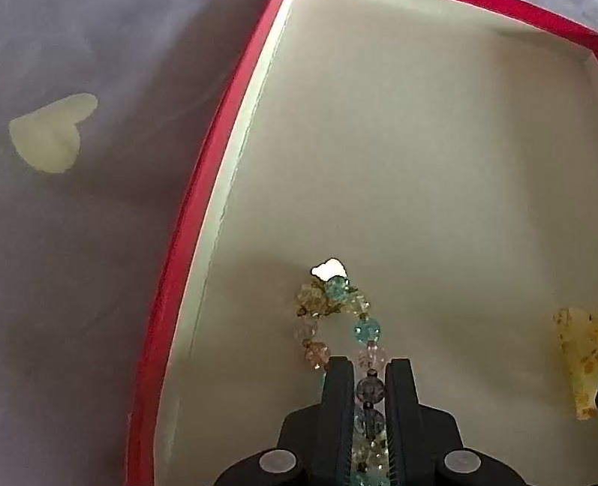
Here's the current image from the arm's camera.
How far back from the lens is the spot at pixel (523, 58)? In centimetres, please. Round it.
24cm
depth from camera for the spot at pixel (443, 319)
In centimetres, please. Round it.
15cm
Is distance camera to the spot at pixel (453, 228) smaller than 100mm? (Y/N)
N
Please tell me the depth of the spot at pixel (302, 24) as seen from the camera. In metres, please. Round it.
0.23m
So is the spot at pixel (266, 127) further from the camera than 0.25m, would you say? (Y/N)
N
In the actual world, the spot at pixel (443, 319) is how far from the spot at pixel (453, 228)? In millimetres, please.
40mm
